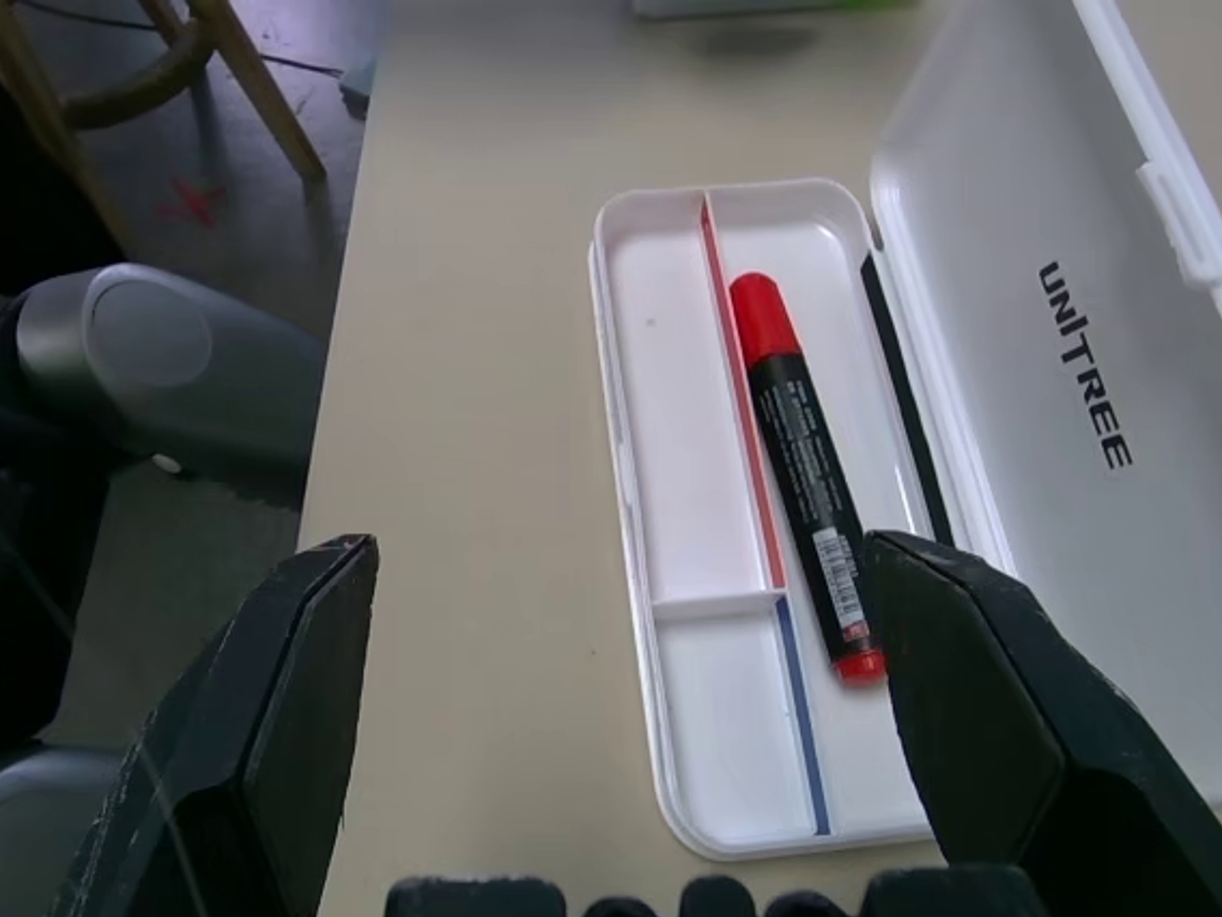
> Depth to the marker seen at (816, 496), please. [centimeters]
Roughly 22.7 centimeters from the viewpoint.
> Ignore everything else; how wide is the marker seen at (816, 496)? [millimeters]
I'd say 17 millimeters.
